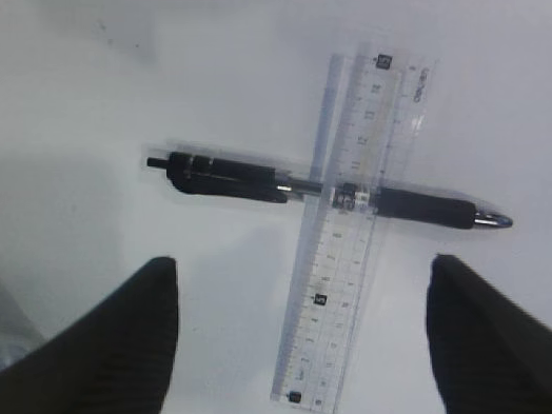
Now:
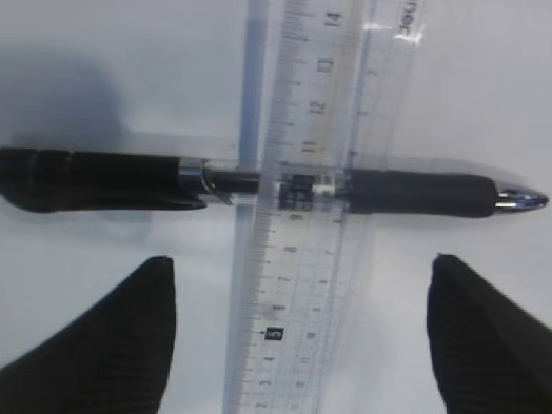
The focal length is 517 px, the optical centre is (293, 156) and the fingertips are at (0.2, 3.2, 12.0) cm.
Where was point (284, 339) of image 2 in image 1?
[327, 305]
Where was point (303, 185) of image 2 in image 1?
[349, 191]
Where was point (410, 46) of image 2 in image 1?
[420, 108]
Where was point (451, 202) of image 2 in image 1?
[444, 214]
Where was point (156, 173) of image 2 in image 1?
[260, 175]
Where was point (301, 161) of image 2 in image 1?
[350, 174]
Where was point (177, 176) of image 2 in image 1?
[273, 179]
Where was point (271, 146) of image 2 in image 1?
[332, 163]
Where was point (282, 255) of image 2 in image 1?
[331, 239]
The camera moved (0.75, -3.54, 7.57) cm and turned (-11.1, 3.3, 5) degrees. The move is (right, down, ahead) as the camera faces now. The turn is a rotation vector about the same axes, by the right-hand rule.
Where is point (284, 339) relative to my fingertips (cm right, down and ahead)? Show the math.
Same point in image 1: (327, 305)
Lens distortion: small
Corrected for the turn = (327, 305) rotated by (11.1, -3.3, -5) degrees = (305, 199)
Disparity in y = 199 − 339 = -140 px
Pixels from centre = 199 − 156 = 43 px
Depth = (focal length × move down − pixels from centre × move ahead) / disparity = (517 × (-3.54) − 43 × 7.57) / (-140) = (-1830.18 − 325.51) / (-140) = -2155.69 / (-140) = 15.4 cm
Right of the camera = (x − centre x) × depth / focal length = (284 − 293) × 15.4 / 517 = -0.3 cm
Down from the camera = (y − centre y) × depth / focal length = (339 − 156) × 15.4 / 517 = 5.5 cm
From the fingertips = (right, down, depth) − fingertips = (-0.3, 5.5, 15.4) − (0.2, 3.2, 12.0) = (-0.5, 2.3, 3.4) cm
Between the fingers? no
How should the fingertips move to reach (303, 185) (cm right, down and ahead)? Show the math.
Same point in image 1: (349, 191)
Lens distortion: small
Corrected for the turn = (349, 191) rotated by (11.1, -3.3, -5) degrees = (318, 87)
Disparity in y = 87 − 185 = -98 px
Pixels from centre = 87 − 156 = -69 px
Depth = (focal length × move down − pixels from centre × move ahead) / disparity = (517 × (-3.54) − (-69) × 7.57) / (-98) = (-1830.18 − (-522.33)) / (-98) = -1307.85 / (-98) = 13.3 cm
Right of the camera = (x − centre x) × depth / focal length = (303 − 293) × 13.3 / 517 = 0.3 cm
Down from the camera = (y − centre y) × depth / focal length = (185 − 156) × 13.3 / 517 = 0.7 cm
From the fingertips = (right, down, depth) − fingertips = (0.3, 0.7, 13.3) − (0.2, 3.2, 12.0) = (0.1, -2.5, 1.3) cm
Between the fingers? no
